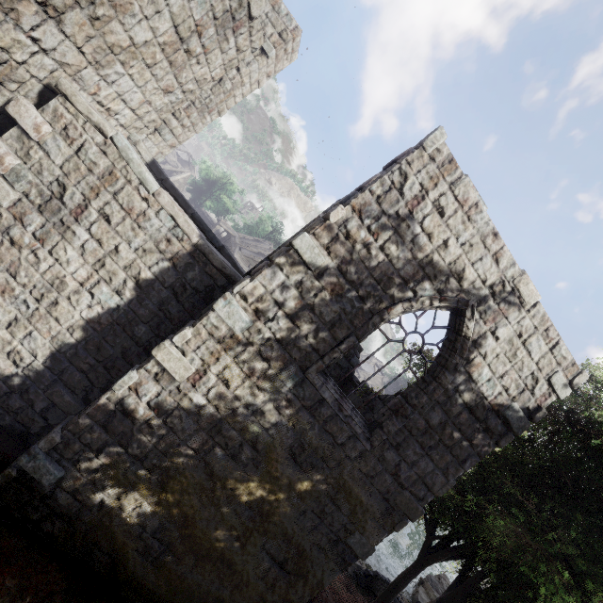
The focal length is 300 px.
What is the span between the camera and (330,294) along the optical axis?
544 centimetres

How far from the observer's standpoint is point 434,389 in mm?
5965

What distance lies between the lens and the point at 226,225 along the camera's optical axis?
41.4m

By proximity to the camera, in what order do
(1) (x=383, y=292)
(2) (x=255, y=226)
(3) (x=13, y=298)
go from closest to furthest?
(1) (x=383, y=292) < (3) (x=13, y=298) < (2) (x=255, y=226)

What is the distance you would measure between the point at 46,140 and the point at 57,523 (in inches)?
275

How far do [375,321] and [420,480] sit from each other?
3560 mm

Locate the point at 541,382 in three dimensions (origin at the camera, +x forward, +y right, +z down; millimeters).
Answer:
(6301, 5011, 1703)

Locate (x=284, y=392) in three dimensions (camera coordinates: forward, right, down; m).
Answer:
(5.59, -0.32, 1.69)

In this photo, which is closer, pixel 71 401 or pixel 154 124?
pixel 71 401

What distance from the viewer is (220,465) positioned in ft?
18.4

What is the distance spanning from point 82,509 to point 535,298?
9399mm

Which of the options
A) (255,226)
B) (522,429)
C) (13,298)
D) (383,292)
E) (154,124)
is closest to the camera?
(383,292)

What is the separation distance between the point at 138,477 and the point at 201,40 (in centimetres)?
973

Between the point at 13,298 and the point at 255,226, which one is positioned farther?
the point at 255,226

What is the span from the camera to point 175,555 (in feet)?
18.9

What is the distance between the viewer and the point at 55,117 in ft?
18.4

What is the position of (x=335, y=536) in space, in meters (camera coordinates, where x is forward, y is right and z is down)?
(6.17, 0.70, 4.81)

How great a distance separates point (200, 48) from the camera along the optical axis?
24.8ft

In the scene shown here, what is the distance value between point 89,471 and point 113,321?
9.01 feet

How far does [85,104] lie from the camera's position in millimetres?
5617

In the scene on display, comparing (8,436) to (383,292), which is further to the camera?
(8,436)

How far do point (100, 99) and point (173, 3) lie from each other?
2.60 m

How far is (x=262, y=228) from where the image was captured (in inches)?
2024
